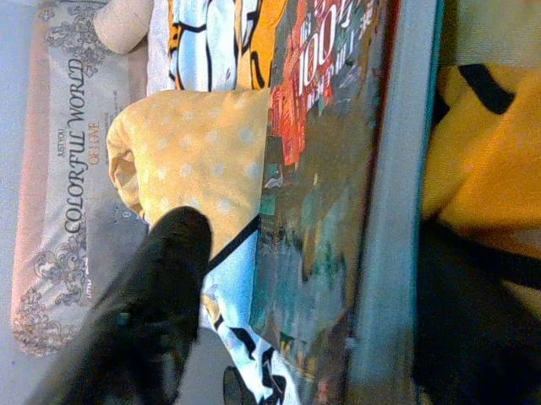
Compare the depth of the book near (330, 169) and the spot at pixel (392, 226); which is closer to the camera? The spot at pixel (392, 226), it seems.
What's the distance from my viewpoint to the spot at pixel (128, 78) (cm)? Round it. Roughly 100 cm.
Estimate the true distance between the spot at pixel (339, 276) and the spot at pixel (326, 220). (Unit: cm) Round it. Somewhere around 2 cm.
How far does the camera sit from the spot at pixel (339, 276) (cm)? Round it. About 9 cm.
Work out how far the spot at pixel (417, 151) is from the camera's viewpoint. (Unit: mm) It's about 79 mm away.
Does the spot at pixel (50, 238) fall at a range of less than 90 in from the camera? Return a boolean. True
